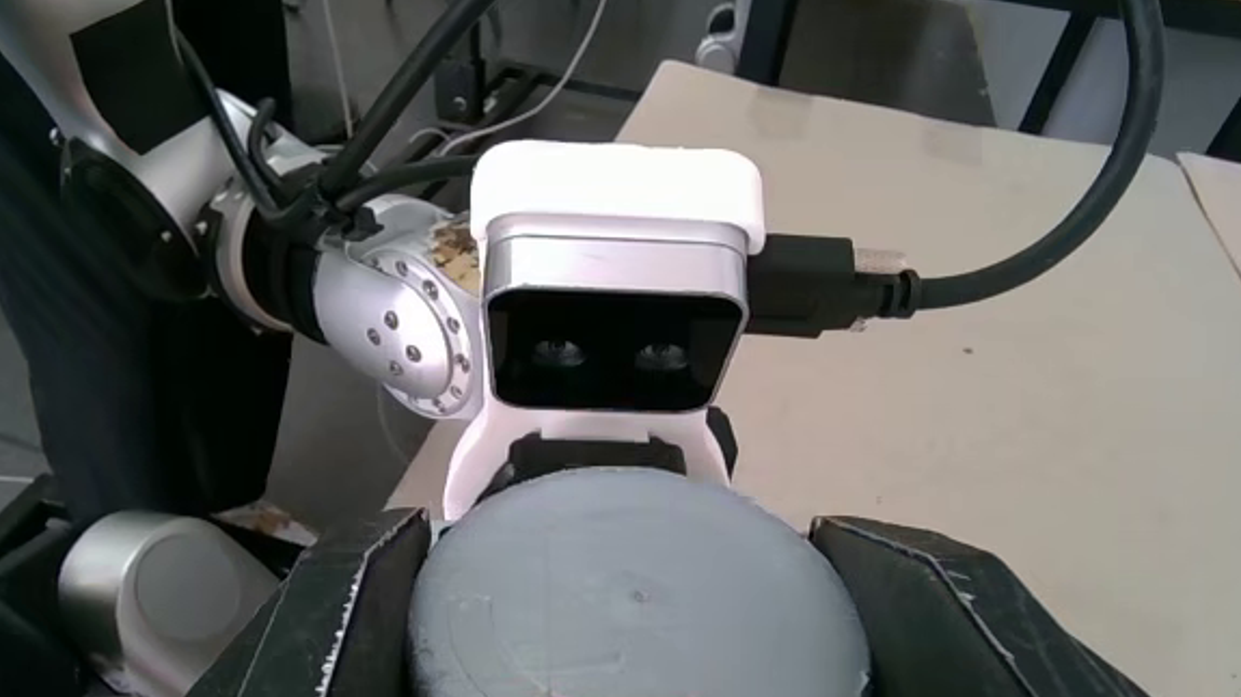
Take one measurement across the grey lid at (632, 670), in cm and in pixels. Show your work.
Physical size ≈ 4.3 cm
Opposite edges: (413, 670), (866, 670)
Size in pixels = 866 - 413 = 453 px
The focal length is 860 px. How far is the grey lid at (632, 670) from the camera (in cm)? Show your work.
Depth = focal length × physical size / size in pixels = 860 × 4.3 / 453 = 8.2 cm
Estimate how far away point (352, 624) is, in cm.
7.0
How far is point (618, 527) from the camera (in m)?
0.094
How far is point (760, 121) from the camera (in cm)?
62.1
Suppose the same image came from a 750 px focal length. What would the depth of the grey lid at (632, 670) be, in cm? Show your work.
Depth = focal length × physical size / size in pixels = 750 × 4.3 / 453 = 7.1 cm
